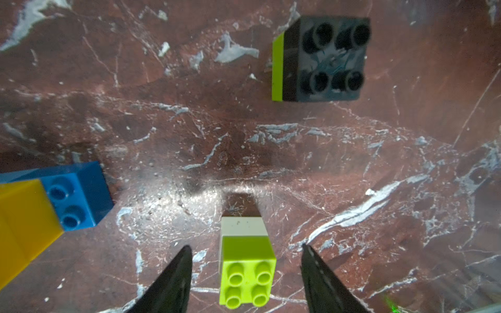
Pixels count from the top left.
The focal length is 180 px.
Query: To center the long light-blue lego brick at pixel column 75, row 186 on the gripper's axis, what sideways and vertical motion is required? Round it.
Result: 9 centimetres left, then 3 centimetres up
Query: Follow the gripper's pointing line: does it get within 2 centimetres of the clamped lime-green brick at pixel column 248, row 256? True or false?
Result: True
